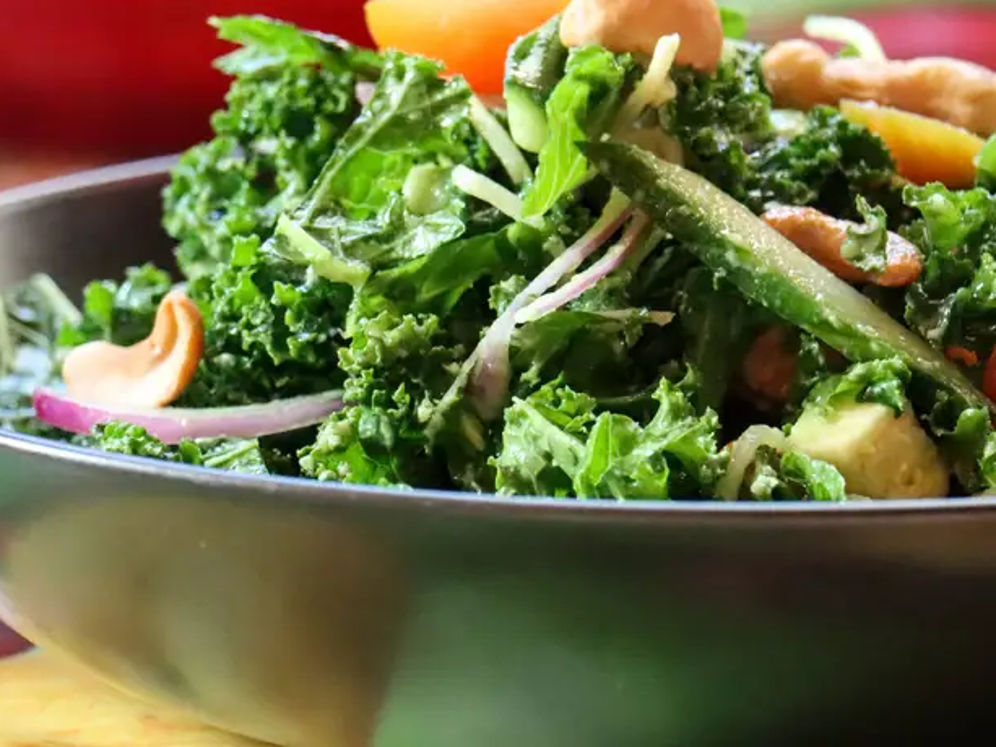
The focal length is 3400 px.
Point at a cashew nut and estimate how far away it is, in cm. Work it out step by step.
Position in the image: (645, 15)
Opposite edges: (569, 5), (720, 25)
Apparent size = √((720 - 569)² + (25 - 5)²) = 152 px
Physical size ≈ 2.1 cm
Distance = focal length × physical size / apparent size = 3400 × 2.1 / 152 = 47.0 cm
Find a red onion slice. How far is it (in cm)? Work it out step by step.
Position in the image: (189, 418)
Opposite edges: (39, 418), (335, 411)
Apparent size = √((335 - 39)² + (418 - 411)²) = 296 px
Physical size ≈ 4.2 cm
Distance = focal length × physical size / apparent size = 3400 × 4.2 / 296 = 48.2 cm
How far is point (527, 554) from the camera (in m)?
0.404
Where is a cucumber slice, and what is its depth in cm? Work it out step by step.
Position in the image: (772, 265)
Opposite edges: (597, 148), (990, 408)
Apparent size = √((990 - 597)² + (408 - 148)²) = 471 px
Physical size ≈ 6.4 cm
Distance = focal length × physical size / apparent size = 3400 × 6.4 / 471 = 46.2 cm
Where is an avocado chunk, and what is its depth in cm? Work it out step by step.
Position in the image: (873, 450)
Opposite edges: (796, 421), (948, 479)
Apparent size = √((948 - 796)² + (479 - 421)²) = 163 px
Physical size ≈ 2.1 cm
Distance = focal length × physical size / apparent size = 3400 × 2.1 / 163 = 43.8 cm
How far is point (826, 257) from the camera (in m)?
0.470
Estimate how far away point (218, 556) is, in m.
0.420
